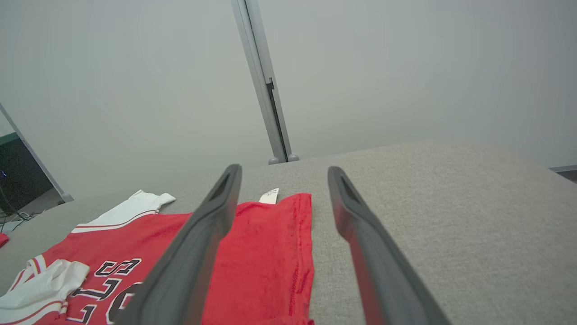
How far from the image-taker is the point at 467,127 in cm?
64.7

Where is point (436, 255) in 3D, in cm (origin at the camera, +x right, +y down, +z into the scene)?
(14.3, 9.2, 20.6)

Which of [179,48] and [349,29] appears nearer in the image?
[349,29]

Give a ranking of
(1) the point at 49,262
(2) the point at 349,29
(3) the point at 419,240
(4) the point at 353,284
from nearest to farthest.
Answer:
1. (4) the point at 353,284
2. (3) the point at 419,240
3. (1) the point at 49,262
4. (2) the point at 349,29

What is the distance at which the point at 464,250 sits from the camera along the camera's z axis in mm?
204

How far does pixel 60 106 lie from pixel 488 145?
1.222 metres

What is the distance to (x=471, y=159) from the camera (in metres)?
0.333

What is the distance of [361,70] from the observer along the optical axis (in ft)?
1.998

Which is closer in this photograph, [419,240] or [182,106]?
[419,240]

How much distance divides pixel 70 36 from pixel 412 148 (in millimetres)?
988

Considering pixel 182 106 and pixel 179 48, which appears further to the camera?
pixel 182 106

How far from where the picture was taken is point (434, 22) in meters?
0.536

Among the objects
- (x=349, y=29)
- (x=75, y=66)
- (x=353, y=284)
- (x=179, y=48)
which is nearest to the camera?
(x=353, y=284)

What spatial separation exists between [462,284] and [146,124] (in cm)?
88.1

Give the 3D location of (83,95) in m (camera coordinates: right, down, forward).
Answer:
(-0.690, -0.217, 0.721)

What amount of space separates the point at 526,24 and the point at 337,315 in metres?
0.800

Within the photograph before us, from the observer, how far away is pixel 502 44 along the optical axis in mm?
537

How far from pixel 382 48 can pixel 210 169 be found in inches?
26.31

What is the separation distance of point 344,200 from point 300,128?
63.4 centimetres

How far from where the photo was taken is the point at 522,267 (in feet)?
0.586

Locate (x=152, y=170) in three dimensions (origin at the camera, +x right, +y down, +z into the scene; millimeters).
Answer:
(-519, 42, 840)

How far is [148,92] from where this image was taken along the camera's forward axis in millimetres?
697

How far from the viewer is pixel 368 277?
2.49 inches
